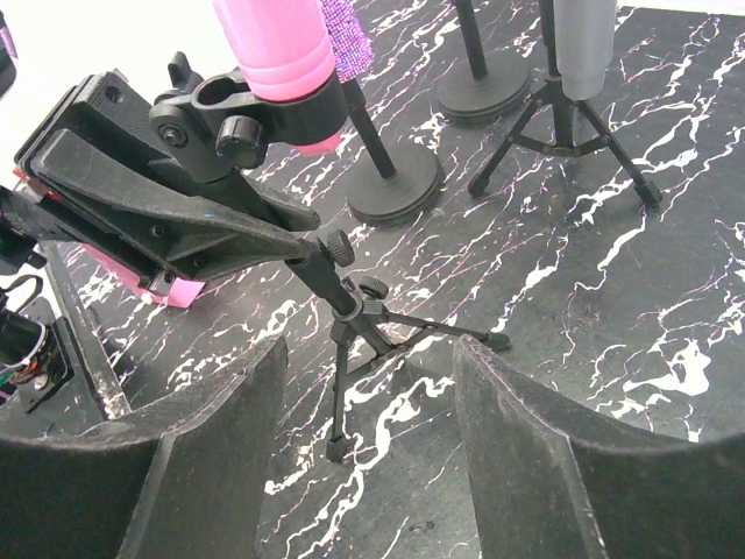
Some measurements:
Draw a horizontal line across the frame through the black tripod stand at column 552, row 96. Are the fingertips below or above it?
In the frame, the fingertips are below the black tripod stand at column 552, row 96.

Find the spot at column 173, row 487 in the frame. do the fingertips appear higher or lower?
In the frame, the fingertips appear higher than the spot at column 173, row 487.

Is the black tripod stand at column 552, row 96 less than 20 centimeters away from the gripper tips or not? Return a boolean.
false

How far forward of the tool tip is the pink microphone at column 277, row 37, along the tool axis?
Looks like 7.2 centimeters.

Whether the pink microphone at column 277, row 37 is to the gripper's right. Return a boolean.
false

